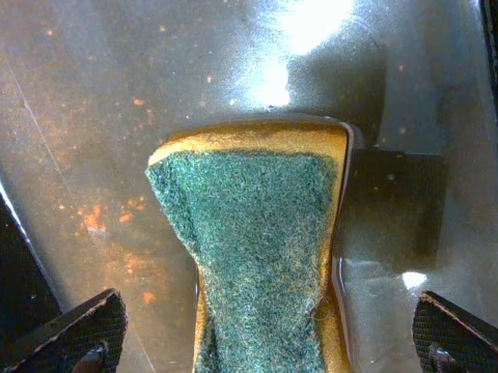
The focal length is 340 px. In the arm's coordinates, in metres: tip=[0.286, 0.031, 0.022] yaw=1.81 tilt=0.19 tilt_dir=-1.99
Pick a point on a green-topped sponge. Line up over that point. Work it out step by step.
Green-topped sponge: at (261, 228)
Spot straight below the gripper: (267, 307)
Offset right in the picture ≈ -0.001 m
Offset up in the picture ≈ 0.024 m
Picture right, in the arm's axes = (cos(yaw), sin(yaw)) = (cos(1.81), sin(1.81)) = (-0.237, 0.972)
Picture up, in the arm's axes = (-sin(yaw), cos(yaw)) = (-0.972, -0.237)
Move = offset right × picture right + offset up × picture up = -0.001 × (-0.237, 0.972) + 0.024 × (-0.972, -0.237) = (-0.023, -0.007) m
New position = tip + move = (0.286, 0.031) + (-0.023, -0.007) = (0.263, 0.024) m
Distance to move = √((-0.023)² + (-0.007)²) = 0.024 m
Lined up to begin with (within 0.02 m)? 0.024 ≥ 0.02, so no
